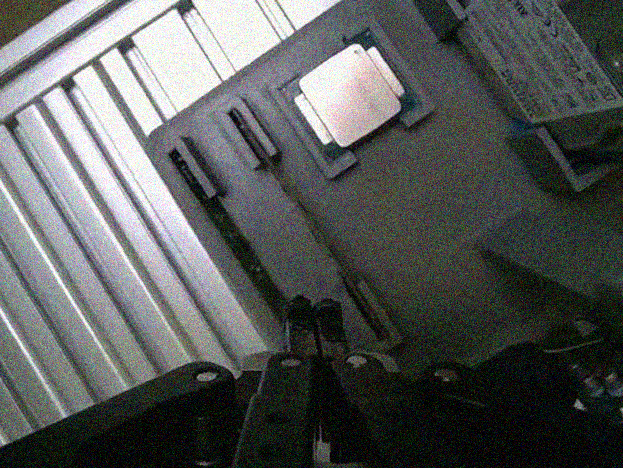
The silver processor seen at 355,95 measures 0.048 m across.
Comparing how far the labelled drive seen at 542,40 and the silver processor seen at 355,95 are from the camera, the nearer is the labelled drive.
